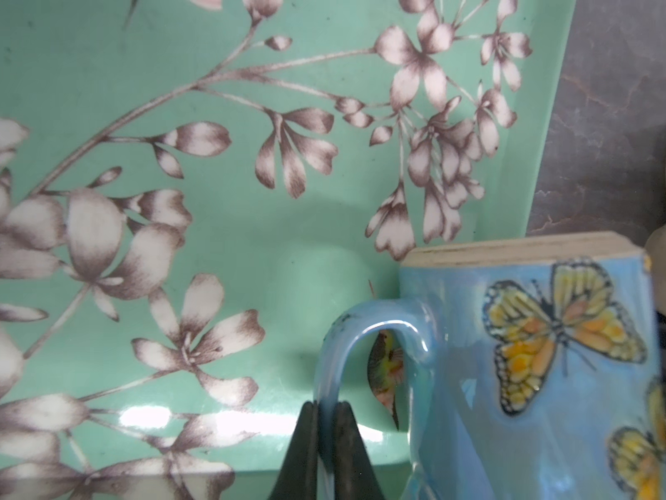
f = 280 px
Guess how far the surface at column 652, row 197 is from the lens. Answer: About 0.249 m.
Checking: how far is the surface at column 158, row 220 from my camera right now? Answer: About 0.111 m.
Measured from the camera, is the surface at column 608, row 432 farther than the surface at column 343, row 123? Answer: No.
